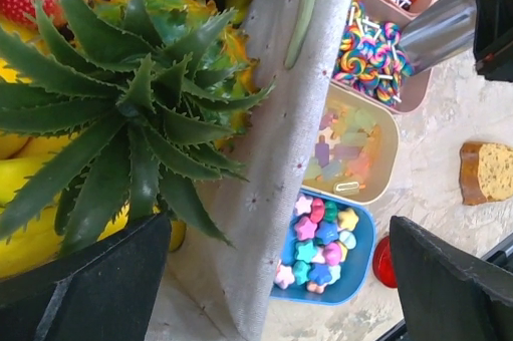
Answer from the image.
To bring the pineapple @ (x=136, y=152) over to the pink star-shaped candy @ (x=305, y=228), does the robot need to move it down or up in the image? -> Down
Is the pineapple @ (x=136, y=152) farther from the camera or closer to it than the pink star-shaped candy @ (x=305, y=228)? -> Closer
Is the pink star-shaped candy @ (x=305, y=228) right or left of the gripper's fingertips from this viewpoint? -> Right
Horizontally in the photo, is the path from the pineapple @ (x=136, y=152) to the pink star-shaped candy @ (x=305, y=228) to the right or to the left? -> Right
